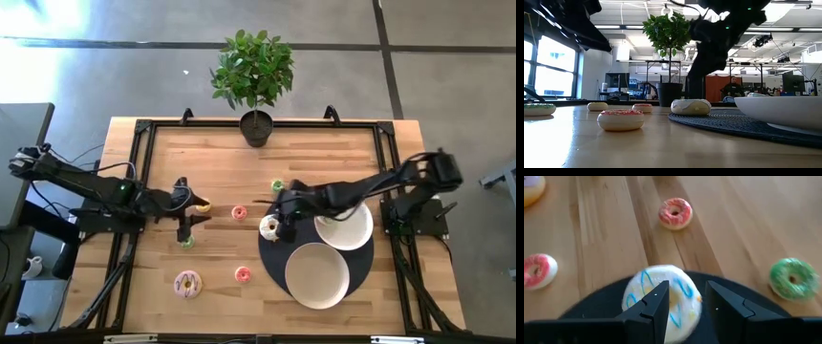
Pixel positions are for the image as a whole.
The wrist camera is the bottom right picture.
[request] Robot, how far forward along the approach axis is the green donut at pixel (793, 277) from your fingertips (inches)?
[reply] Something like 1.9 inches.
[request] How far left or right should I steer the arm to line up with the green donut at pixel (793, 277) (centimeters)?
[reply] About 11.6 centimeters right.
